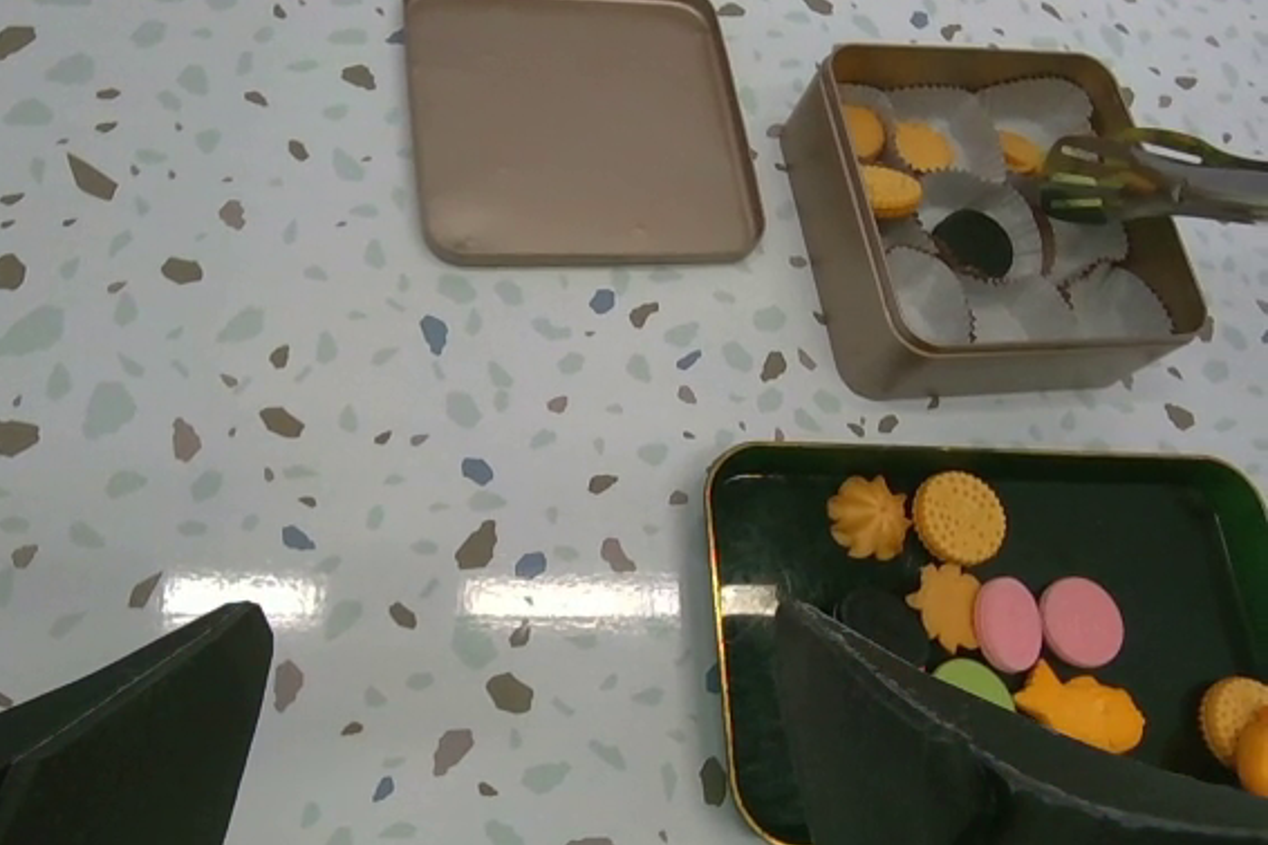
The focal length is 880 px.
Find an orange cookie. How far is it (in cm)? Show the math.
Position in the image: (946, 592)
Endpoints: (942, 565), (942, 644)
Size in pixels = 644 - 565 = 79 px
Real size ≈ 3.7 cm
Depth = focal length * real size / size in pixels = 880 * 3.7 / 79 = 41.2 cm
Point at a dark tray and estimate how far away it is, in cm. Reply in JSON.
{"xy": [1166, 530], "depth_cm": 46.6}
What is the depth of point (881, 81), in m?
0.494
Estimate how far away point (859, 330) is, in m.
0.442
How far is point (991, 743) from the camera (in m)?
0.085
